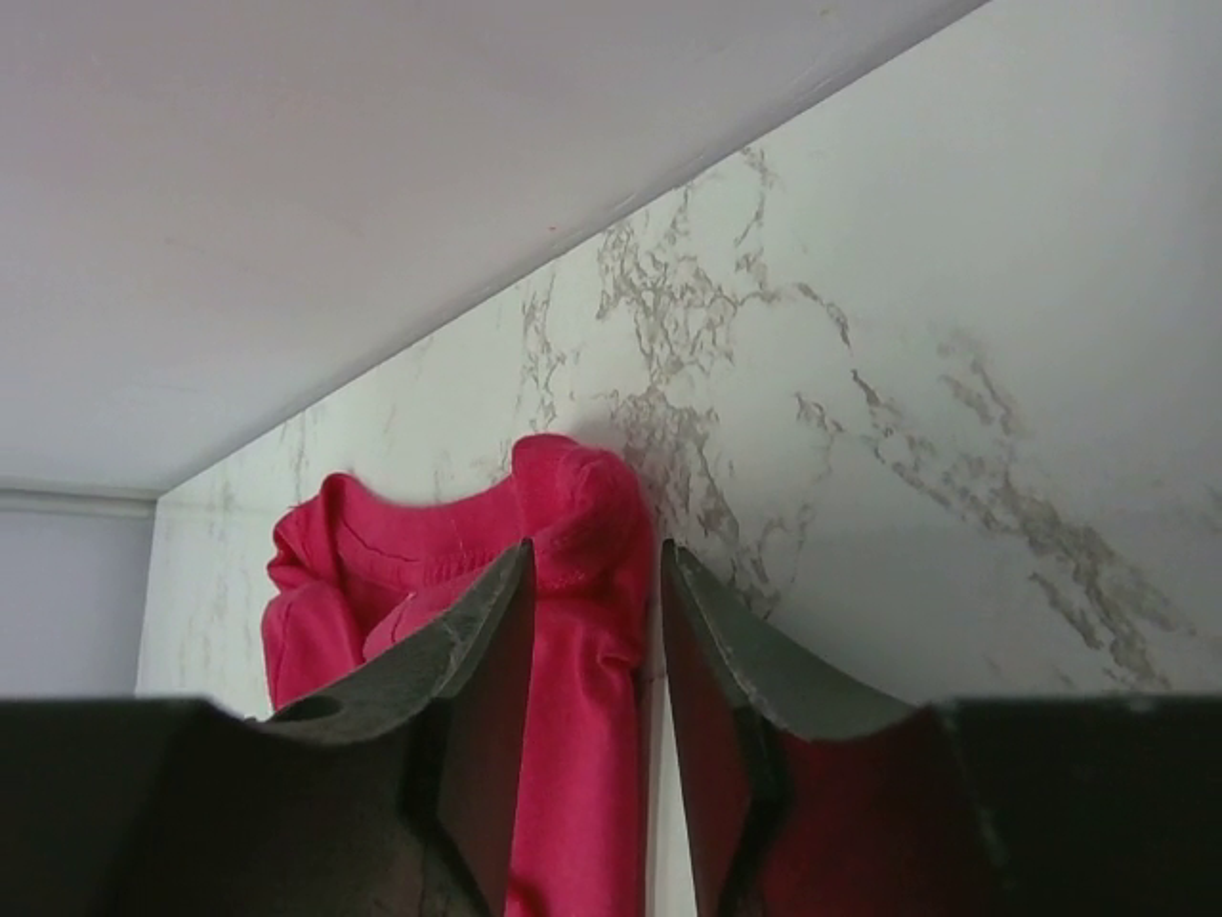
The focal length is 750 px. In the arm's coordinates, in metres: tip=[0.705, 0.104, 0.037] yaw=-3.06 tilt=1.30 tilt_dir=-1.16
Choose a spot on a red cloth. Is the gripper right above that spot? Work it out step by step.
Red cloth: pixel (367, 568)
Where the gripper would land: (632, 568)
Offset right in the picture: about -0.149 m
Offset up in the picture: about 0.018 m
Picture right, in the arm's axes = (cos(yaw), sin(yaw)) = (cos(-3.06), sin(-3.06)) = (-0.997, -0.082)
Picture up, in the arm's axes = (-sin(yaw), cos(yaw)) = (0.082, -0.997)
Move = offset right * picture right + offset up * picture up = -0.149 * (-0.997, -0.082) + 0.018 * (0.082, -0.997) = (0.150, -0.006) m
Target = tip + move = (0.705, 0.104) + (0.150, -0.006) = (0.855, 0.098) m
Length of the move = sqrt(0.150^2 + (-0.006)^2) = 0.150 m
Lined up (within 0.02 m)? 0.150 >= 0.02, so no
